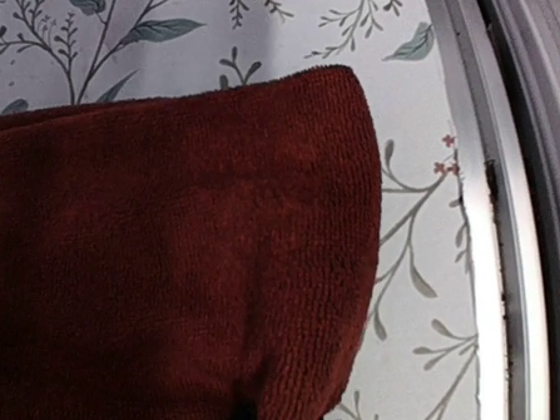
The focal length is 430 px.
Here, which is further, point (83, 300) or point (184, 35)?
point (184, 35)

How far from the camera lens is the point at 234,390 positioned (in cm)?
9.3

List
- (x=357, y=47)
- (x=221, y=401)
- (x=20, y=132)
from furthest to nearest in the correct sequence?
1. (x=357, y=47)
2. (x=20, y=132)
3. (x=221, y=401)

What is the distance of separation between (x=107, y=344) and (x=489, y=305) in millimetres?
104

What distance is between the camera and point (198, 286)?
0.102 m

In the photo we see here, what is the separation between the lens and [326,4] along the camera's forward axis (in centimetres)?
14.6

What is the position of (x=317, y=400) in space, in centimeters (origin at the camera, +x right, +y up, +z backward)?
(0.8, -4.2, -8.8)

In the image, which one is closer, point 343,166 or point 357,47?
point 343,166

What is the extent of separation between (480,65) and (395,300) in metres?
0.093

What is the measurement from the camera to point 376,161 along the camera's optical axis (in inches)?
4.38

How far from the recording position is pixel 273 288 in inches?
3.91

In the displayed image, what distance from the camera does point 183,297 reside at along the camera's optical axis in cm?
10.1

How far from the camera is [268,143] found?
0.114m

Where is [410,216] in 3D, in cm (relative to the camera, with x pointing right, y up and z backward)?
(3.7, -0.2, -11.9)

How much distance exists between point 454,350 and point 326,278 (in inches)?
1.72

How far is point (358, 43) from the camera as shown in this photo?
140 mm

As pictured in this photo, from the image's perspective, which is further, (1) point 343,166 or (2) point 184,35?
(2) point 184,35

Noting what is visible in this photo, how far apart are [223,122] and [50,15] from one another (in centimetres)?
10.1

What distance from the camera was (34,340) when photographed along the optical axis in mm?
97

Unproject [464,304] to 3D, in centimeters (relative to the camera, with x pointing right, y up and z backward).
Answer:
(5.2, -2.6, -11.1)

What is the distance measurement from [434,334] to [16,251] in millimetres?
118

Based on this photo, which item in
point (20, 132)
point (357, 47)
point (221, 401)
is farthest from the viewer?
point (357, 47)

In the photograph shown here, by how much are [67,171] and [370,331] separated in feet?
0.313
